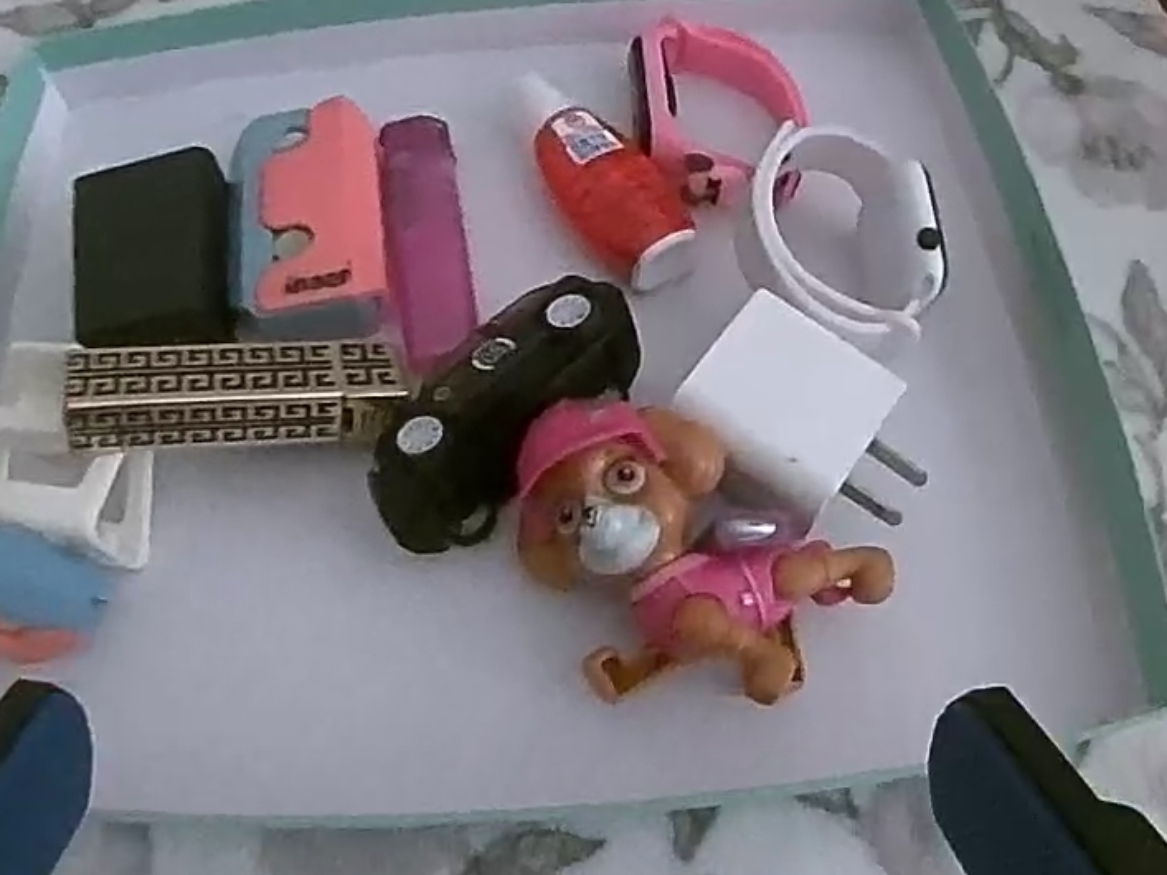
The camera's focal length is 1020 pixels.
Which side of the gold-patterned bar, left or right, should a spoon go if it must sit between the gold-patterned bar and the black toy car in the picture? Right
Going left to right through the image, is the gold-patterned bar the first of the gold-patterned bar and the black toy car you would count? Yes
